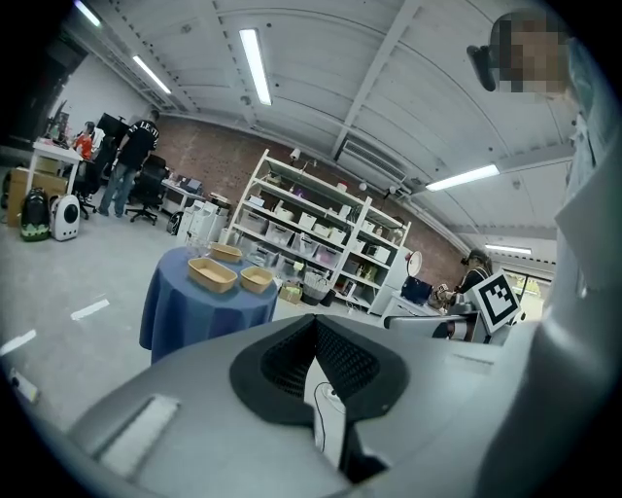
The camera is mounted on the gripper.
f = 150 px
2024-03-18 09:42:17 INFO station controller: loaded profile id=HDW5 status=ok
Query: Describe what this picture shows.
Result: It is a wide-angle view of a workshop-like room with white shelving, a round table draped in blue holding tan containers, a few people, and a grey and black device in the foreground.
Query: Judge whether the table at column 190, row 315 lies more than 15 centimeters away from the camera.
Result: yes
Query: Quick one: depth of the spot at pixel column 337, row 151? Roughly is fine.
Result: about 258 centimeters
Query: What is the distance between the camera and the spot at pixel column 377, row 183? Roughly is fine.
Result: about 285 centimeters
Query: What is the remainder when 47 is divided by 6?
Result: The remainder is 5.
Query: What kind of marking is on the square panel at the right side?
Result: A black and white blocky marker pattern
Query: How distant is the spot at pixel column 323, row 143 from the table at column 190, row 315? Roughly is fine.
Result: about 343 centimeters
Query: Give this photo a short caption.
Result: A fisheye view of a busy workspace with tan containers on a blue-covered table.
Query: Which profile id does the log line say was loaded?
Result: The loaded profile id is HDW5.
